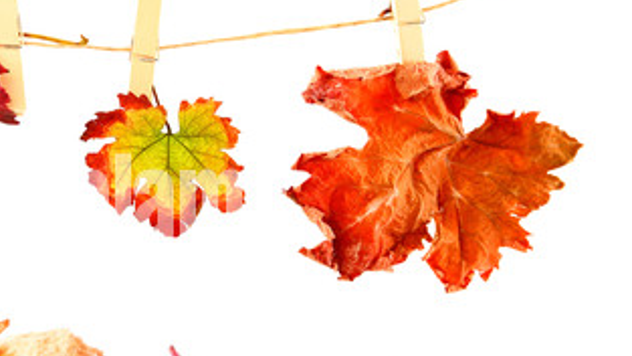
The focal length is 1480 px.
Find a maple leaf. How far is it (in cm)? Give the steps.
Position in the image: (425, 172)
Endpoints: (295, 166), (562, 183)
Apparent size = sqrt((562 - 295)**2 + (183 - 166)**2) = 268 px
Actual size ~ 12.2 cm
Depth = focal length * actual size / apparent size = 1480 * 12.2 / 268 = 67.4 cm
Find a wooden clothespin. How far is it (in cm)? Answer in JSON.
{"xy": [7, 29], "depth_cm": 70.7}
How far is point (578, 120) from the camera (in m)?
0.741
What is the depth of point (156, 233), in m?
0.739
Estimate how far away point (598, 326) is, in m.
0.753
